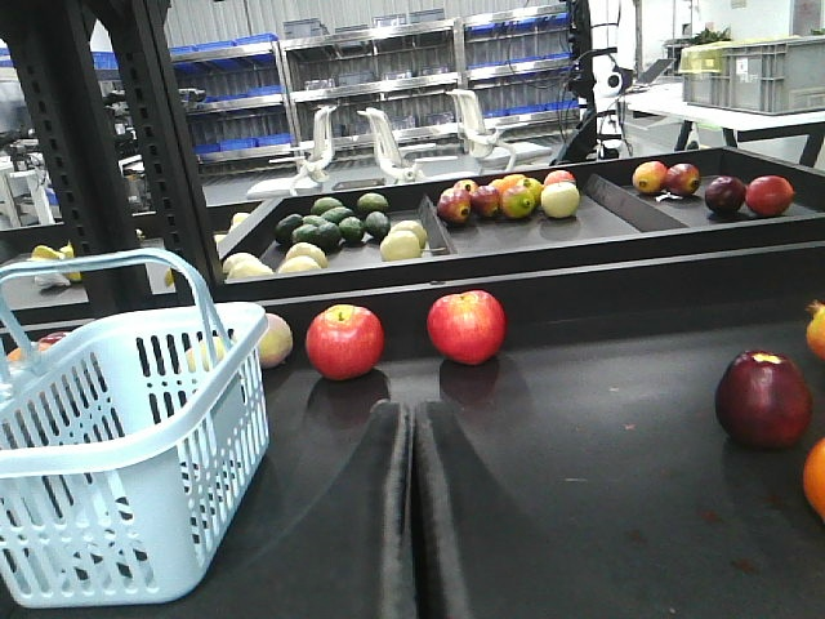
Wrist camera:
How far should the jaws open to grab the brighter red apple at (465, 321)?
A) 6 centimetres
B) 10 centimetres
B
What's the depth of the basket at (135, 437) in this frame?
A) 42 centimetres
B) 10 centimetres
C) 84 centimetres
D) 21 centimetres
A
